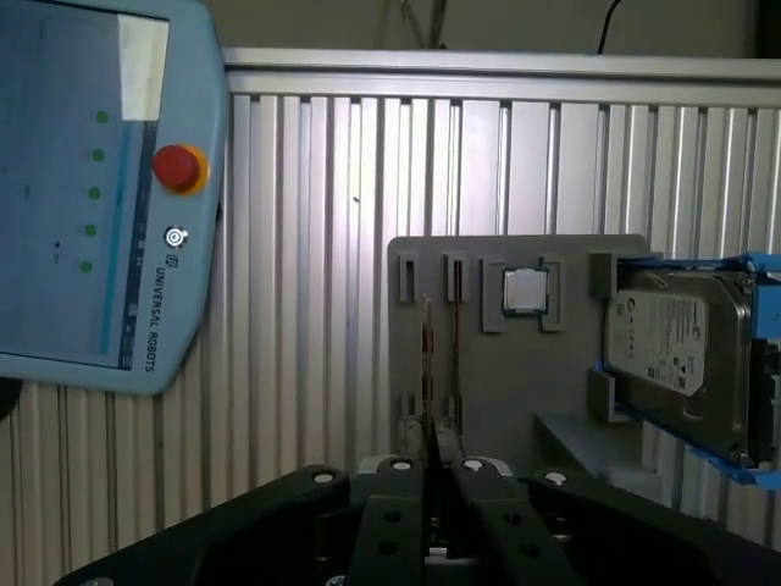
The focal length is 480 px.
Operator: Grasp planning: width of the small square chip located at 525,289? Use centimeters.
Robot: ~3.3 centimeters
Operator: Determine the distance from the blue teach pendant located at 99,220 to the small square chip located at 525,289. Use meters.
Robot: ~0.326 meters
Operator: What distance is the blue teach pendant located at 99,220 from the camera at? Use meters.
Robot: ~0.357 meters
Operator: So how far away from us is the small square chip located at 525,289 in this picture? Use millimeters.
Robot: ~372 millimeters
